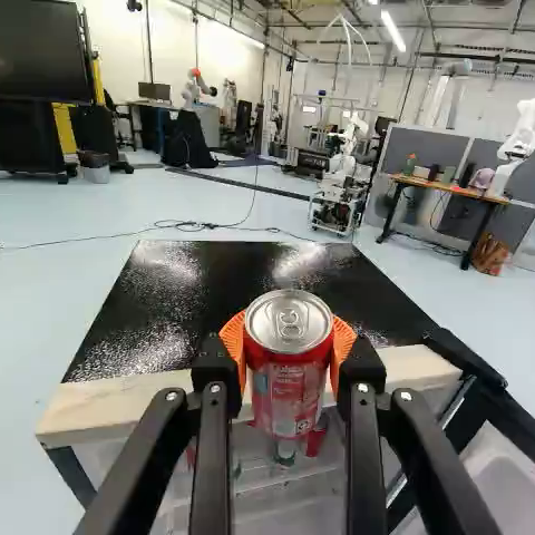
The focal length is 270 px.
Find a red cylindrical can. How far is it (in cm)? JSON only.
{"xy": [287, 322], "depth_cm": 17.3}
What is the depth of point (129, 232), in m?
2.351
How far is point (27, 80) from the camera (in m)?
2.603
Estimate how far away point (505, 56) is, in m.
5.758
